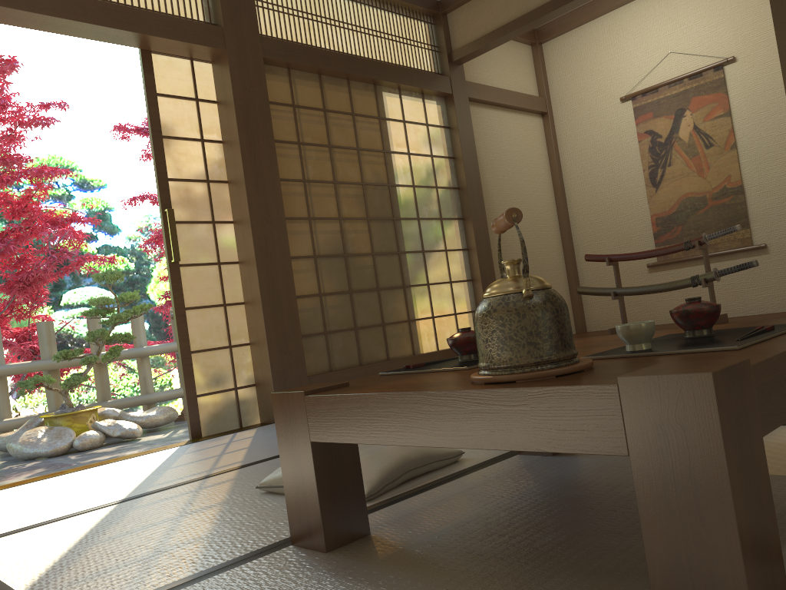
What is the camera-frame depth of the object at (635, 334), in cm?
134.0
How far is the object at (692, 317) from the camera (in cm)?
142.1
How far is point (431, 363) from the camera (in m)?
1.806
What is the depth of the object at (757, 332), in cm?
129.1
